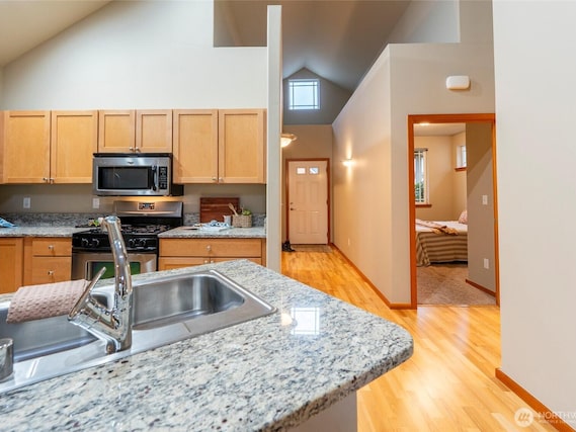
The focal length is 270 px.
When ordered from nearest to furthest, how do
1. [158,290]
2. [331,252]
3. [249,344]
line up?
[249,344], [158,290], [331,252]

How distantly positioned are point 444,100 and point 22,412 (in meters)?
3.44

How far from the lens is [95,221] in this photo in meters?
2.85

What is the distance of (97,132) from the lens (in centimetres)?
267

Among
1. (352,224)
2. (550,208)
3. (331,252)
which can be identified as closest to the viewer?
(550,208)

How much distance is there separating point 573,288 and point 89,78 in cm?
429

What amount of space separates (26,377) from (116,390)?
6.8 inches

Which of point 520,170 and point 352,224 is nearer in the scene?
point 520,170

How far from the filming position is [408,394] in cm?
165

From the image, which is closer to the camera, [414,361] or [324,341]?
[324,341]

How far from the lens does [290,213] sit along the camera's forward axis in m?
6.65

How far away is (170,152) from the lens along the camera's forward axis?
2662 millimetres

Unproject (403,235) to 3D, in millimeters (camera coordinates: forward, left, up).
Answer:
(2818, -1177, -196)

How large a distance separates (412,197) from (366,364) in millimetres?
2624

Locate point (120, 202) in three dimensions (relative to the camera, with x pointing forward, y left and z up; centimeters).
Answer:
(291, 180, 14)

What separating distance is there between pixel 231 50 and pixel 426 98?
2.13 meters

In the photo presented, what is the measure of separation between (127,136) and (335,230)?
15.2ft

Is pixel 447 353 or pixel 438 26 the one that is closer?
pixel 447 353

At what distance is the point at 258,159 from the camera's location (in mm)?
2671

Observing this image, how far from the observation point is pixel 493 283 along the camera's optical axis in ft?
10.5

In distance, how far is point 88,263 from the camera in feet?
7.43

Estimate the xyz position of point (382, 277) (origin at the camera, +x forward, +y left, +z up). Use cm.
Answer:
(314, -107, -70)

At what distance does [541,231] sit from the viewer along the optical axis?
1.45m
